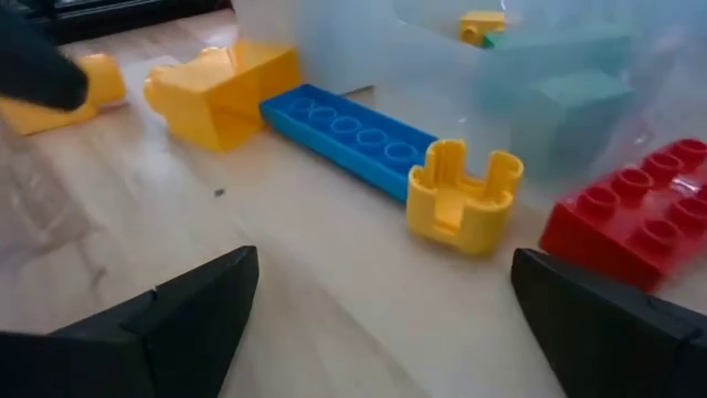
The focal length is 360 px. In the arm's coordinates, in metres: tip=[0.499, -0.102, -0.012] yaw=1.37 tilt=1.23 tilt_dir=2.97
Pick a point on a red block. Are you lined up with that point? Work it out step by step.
Red block: at (634, 221)
Going straight down, the gripper lands at: (389, 273)
Gap right in the image ≈ 0.066 m
Gap up in the image ≈ -0.001 m
Image right, in the arm's axes = (cos(yaw), sin(yaw)) = (cos(1.37), sin(1.37)) = (0.199, 0.980)
Image up, in the arm's axes = (-sin(yaw), cos(yaw)) = (-0.980, 0.199)
Move = gap right × image right + gap up × image up = 0.066 × (0.199, 0.980) + (-0.001) × (-0.980, 0.199) = (0.014, 0.064) m
Goal = tip + move = (0.499, -0.102) + (0.014, 0.064) = (0.513, -0.038) m
Distance to move = √(0.014² + 0.064²) = 0.066 m
Lined up (within 0.02 m)? 0.066 ≥ 0.02, so no
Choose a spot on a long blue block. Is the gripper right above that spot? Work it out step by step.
Long blue block: at (348, 139)
Going straight down, the gripper lands at: (389, 273)
Gap right in the image ≈ -0.013 m
Gap up in the image ≈ 0.058 m
Image right, in the arm's axes = (cos(yaw), sin(yaw)) = (cos(1.37), sin(1.37)) = (0.199, 0.980)
Image up, in the arm's axes = (-sin(yaw), cos(yaw)) = (-0.980, 0.199)
Move = gap right × image right + gap up × image up = -0.013 × (0.199, 0.980) + 0.058 × (-0.980, 0.199) = (-0.059, -0.001) m
Goal = tip + move = (0.499, -0.102) + (-0.059, -0.001) = (0.440, -0.103) m
Distance to move = √((-0.059)² + (-0.001)²) = 0.059 m
Lined up (within 0.02 m)? 0.059 ≥ 0.02, so no
